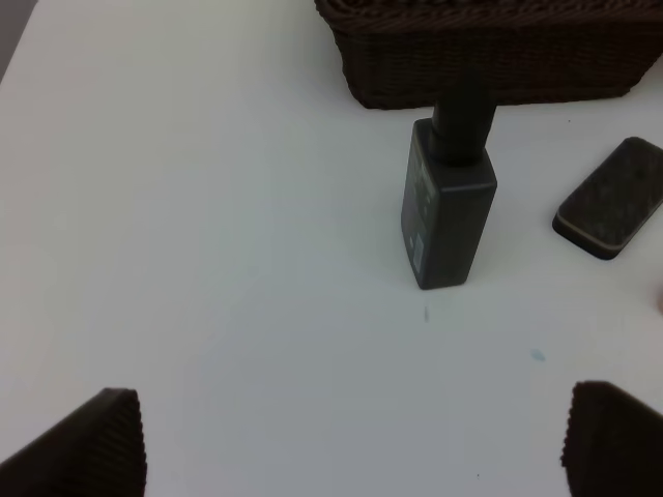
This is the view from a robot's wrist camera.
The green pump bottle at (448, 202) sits 34 centimetres from the camera.
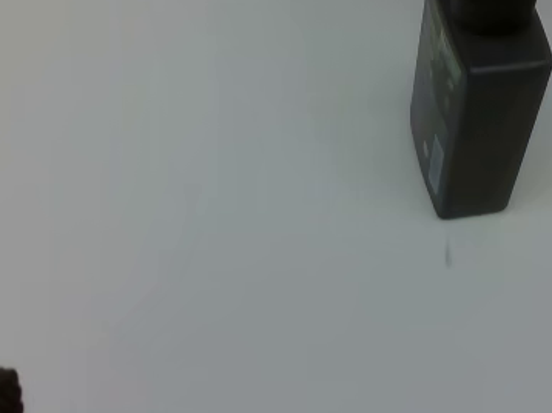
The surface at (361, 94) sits 46 centimetres from the camera.
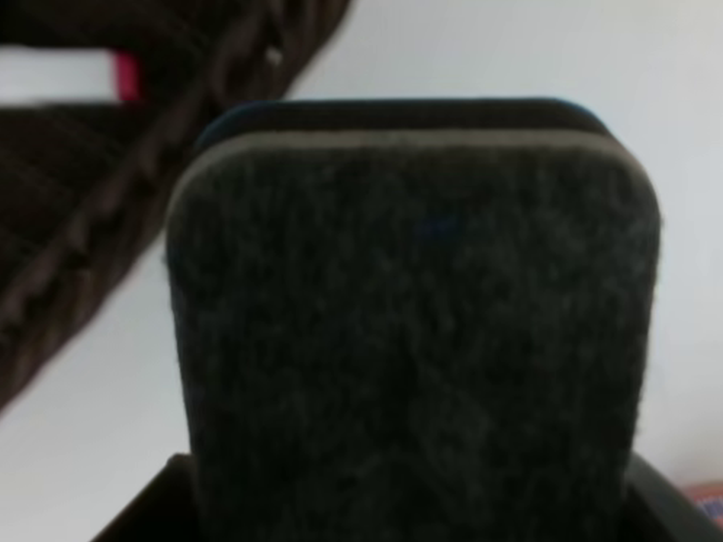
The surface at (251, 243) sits 8 centimetres from the camera.
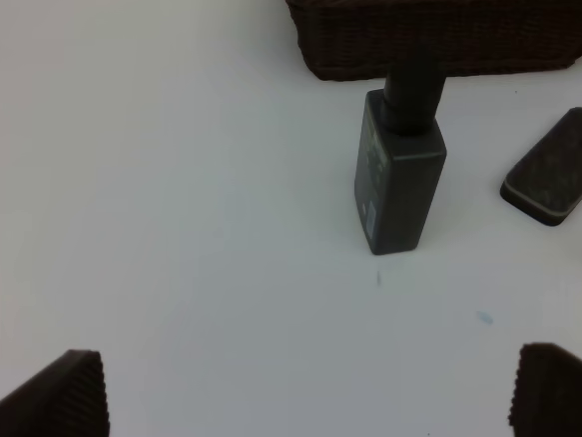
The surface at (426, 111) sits 33 centimetres from the camera.
